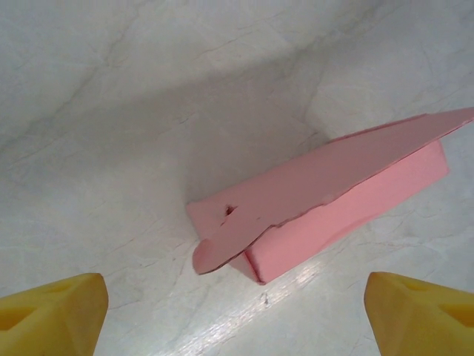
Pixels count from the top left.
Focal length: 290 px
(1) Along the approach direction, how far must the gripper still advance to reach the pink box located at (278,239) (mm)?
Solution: 47 mm
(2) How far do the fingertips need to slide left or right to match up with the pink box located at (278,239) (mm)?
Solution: Right: 22 mm
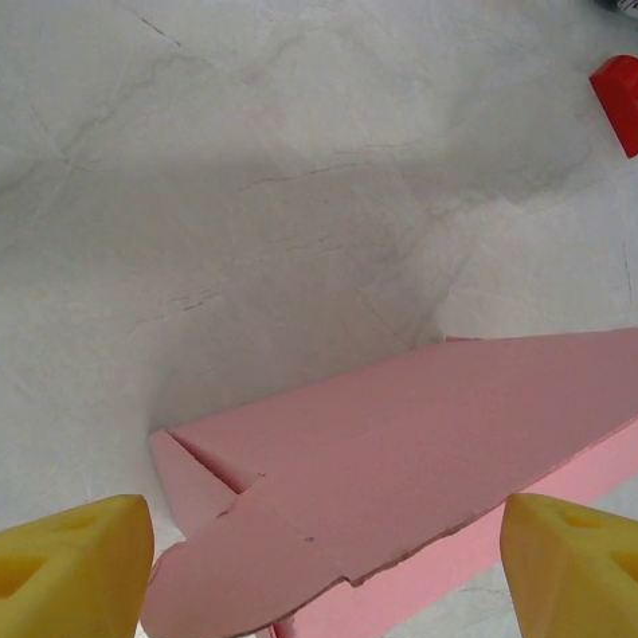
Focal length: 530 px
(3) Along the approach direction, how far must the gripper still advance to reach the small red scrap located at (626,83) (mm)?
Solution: 308 mm
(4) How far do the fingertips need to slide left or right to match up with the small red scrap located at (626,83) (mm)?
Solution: Right: 200 mm
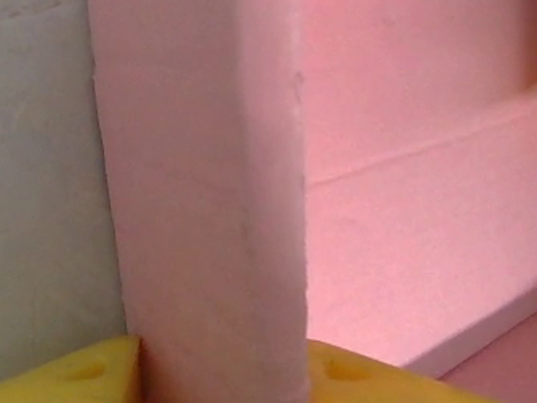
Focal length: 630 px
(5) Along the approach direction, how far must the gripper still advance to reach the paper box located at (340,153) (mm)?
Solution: 40 mm
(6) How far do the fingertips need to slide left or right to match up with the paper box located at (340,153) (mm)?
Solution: Right: 25 mm
